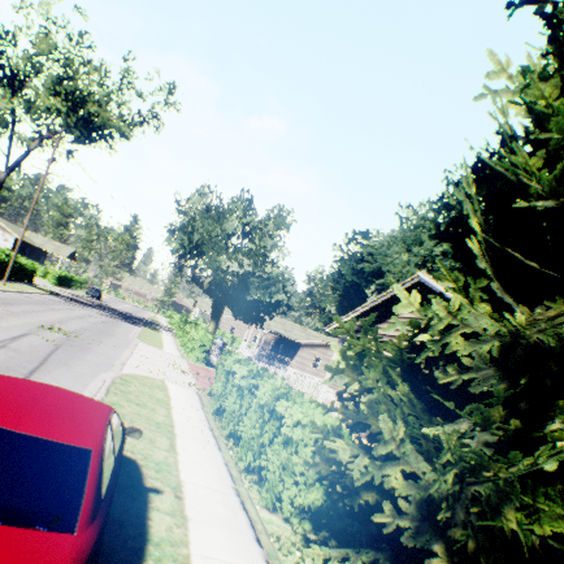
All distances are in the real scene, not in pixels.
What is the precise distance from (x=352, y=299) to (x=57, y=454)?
241 feet

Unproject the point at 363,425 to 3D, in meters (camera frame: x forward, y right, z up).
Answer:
(6.23, 1.22, -2.22)

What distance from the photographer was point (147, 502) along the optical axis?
570cm

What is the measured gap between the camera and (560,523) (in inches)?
130

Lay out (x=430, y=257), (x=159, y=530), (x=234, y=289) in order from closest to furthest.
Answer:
(x=159, y=530) → (x=234, y=289) → (x=430, y=257)

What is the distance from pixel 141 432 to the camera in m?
5.34

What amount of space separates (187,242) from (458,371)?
29.4 m

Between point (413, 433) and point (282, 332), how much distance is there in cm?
4758

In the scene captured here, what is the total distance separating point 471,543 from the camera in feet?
11.8

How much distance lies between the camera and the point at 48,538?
252 cm

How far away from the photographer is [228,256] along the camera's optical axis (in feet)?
98.3

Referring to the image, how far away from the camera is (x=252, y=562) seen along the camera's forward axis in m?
5.22

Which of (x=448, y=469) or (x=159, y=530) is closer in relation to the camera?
(x=448, y=469)

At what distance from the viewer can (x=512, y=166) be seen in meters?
5.44

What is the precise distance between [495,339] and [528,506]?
5.37 feet

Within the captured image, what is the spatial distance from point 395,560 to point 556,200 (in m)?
4.36

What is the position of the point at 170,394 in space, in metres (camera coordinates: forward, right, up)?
(13.79, -3.89, -3.96)

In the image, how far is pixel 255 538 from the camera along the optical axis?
5.91m

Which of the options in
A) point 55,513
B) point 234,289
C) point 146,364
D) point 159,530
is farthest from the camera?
point 234,289

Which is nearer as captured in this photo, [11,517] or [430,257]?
[11,517]

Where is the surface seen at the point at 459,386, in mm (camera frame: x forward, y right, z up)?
(5188, 2154, -1323)

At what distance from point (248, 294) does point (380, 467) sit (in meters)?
30.1
